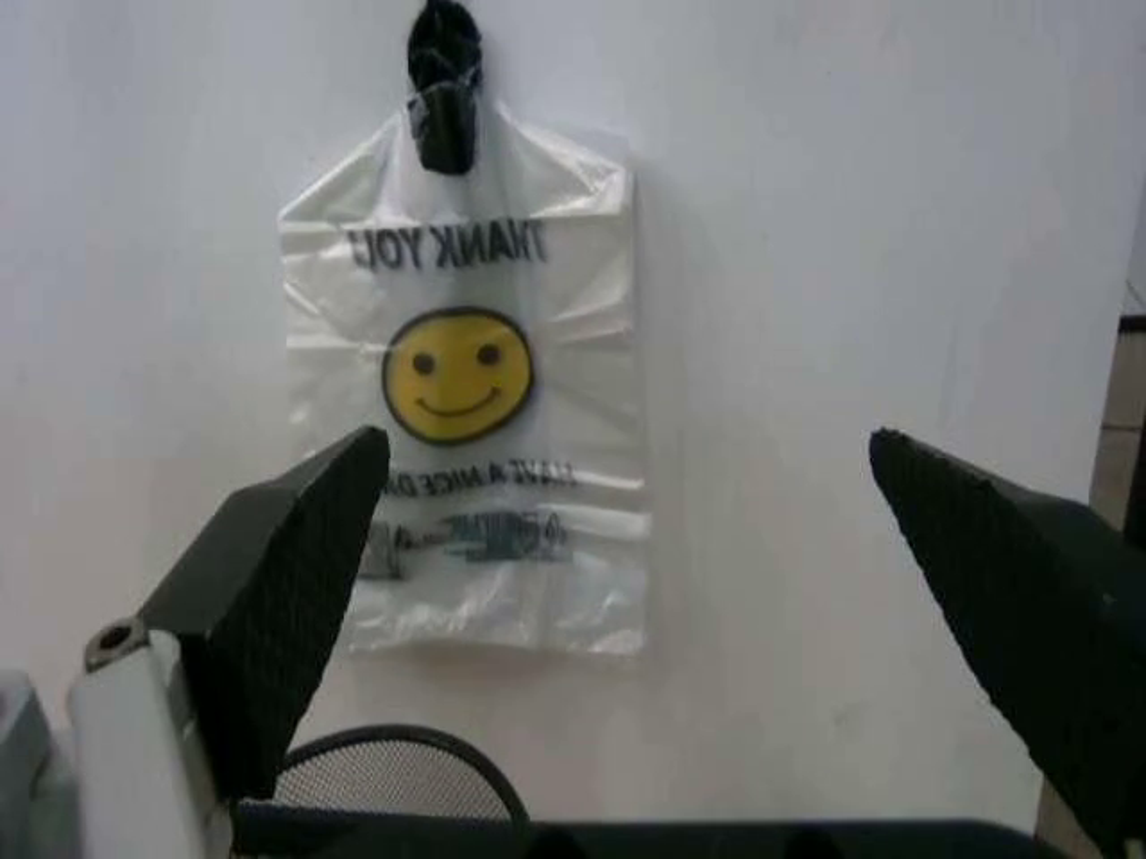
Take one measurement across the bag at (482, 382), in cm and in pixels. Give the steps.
Real size: about 29.3 cm
Edges: (292, 393), (635, 375)
Size in pixels = sqrt((635 - 292)^2 + (393 - 375)^2) = 343 px
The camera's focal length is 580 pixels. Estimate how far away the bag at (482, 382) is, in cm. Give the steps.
Distance = focal length * real size / size in pixels = 580 * 29.3 / 343 = 49.5 cm
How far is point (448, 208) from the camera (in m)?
0.448
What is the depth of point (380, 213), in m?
0.464
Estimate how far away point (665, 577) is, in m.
0.526
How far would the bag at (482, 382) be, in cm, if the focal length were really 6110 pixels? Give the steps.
Distance = focal length * real size / size in pixels = 6110 * 29.3 / 343 = 521.9 cm
